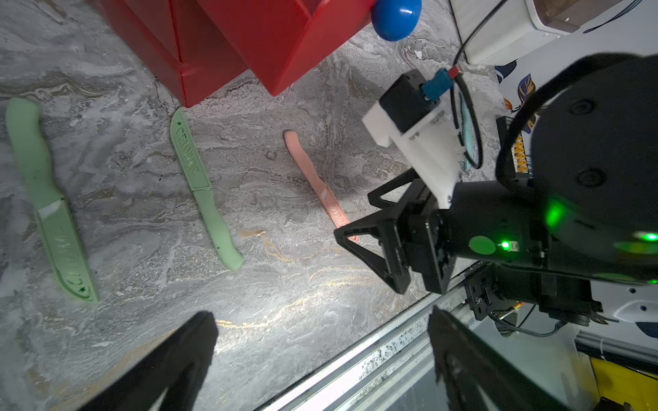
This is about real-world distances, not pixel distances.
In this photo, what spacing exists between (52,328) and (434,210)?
319 mm

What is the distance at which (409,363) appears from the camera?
1.098 ft

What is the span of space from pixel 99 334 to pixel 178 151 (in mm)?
165

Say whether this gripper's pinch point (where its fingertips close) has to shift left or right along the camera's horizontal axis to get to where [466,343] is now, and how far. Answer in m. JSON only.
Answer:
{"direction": "right", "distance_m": 0.045}

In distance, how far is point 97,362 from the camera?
195 millimetres

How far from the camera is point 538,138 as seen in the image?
121mm

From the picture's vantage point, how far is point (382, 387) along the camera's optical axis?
309 mm

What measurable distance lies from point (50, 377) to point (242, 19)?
0.941 ft

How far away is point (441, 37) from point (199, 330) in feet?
2.058

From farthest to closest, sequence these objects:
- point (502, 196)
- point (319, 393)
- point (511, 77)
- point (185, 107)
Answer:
point (511, 77) → point (319, 393) → point (185, 107) → point (502, 196)

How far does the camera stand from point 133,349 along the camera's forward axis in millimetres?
206

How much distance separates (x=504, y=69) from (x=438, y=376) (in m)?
0.723

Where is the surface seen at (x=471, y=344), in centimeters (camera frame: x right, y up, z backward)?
(4.6, -4.4, -7.2)

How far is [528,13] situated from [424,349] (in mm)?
587

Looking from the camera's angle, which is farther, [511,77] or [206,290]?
[511,77]

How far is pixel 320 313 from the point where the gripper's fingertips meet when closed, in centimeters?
21.2

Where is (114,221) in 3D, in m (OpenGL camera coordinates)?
(-0.193, -0.023, -0.212)

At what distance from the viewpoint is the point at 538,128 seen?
122mm

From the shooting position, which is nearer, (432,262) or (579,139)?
(579,139)

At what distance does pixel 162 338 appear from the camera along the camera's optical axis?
216 millimetres

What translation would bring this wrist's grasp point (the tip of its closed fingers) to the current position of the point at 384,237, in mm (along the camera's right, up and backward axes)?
(48, 19, -89)

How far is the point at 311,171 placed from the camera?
0.999 ft

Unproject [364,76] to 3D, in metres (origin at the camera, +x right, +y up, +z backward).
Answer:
(0.067, 0.182, -0.378)

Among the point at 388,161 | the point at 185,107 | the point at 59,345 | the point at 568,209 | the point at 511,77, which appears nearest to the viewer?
the point at 568,209

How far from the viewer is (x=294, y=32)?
0.305 feet

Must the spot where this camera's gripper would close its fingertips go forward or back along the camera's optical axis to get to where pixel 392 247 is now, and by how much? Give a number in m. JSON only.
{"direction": "forward", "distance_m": 0.088}

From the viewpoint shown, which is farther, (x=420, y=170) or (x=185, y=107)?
(x=185, y=107)
